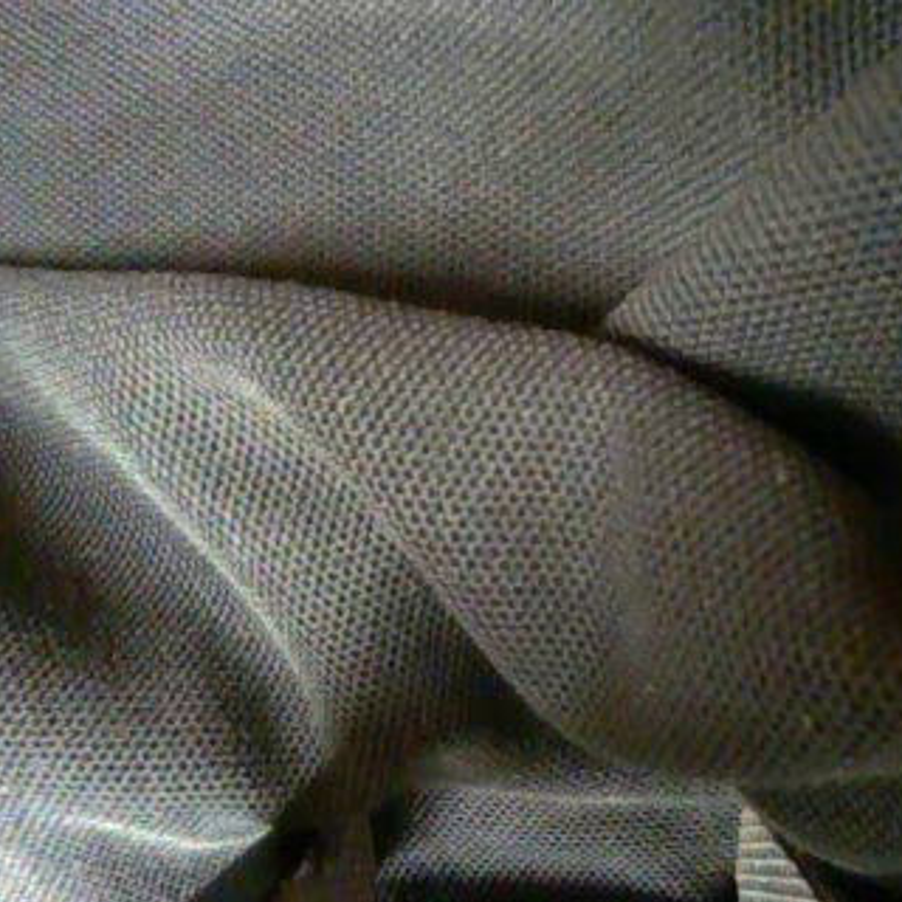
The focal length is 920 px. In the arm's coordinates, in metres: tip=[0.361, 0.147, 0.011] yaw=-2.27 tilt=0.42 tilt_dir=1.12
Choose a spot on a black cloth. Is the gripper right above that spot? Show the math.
Black cloth: pixel (556, 424)
Going straight down, the gripper lands at: (550, 839)
Offset right in the image ≈ -0.002 m
Offset up in the image ≈ 0.046 m
Image right, in the arm's axes = (cos(yaw), sin(yaw)) = (cos(-2.27), sin(-2.27)) = (-0.644, -0.765)
Image up, in the arm's axes = (-sin(yaw), cos(yaw)) = (0.765, -0.644)
Move = offset right × image right + offset up × image up = -0.002 × (-0.644, -0.765) + 0.046 × (0.765, -0.644) = (0.036, -0.028) m
Goal = tip + move = (0.361, 0.147) + (0.036, -0.028) = (0.397, 0.119) m
Length of the move = √(0.036² + (-0.028)²) = 0.046 m
Lined up (within 0.02 m)? 0.046 ≥ 0.02, so no
